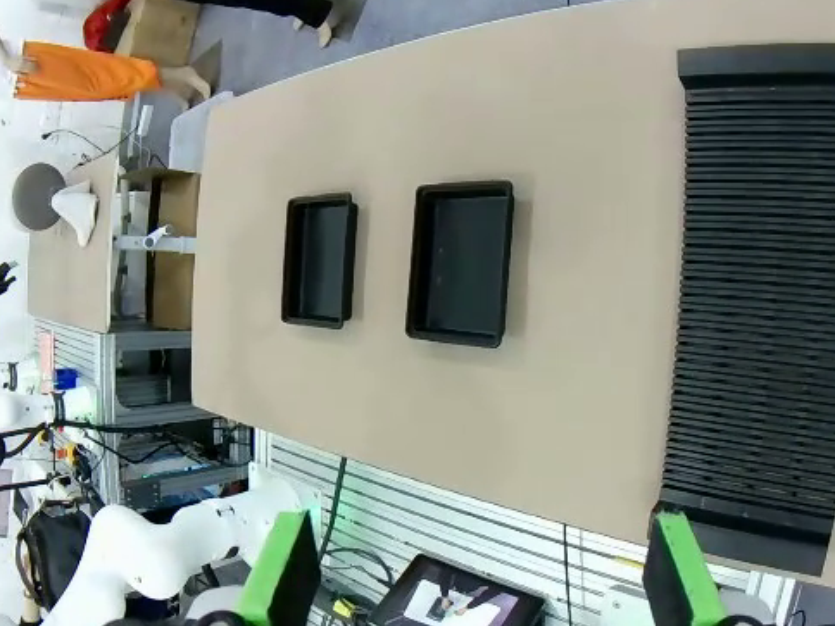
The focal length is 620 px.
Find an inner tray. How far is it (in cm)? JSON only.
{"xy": [463, 219], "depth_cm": 74.4}
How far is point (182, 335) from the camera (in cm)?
202.4
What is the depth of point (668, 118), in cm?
58.6
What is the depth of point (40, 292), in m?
2.201
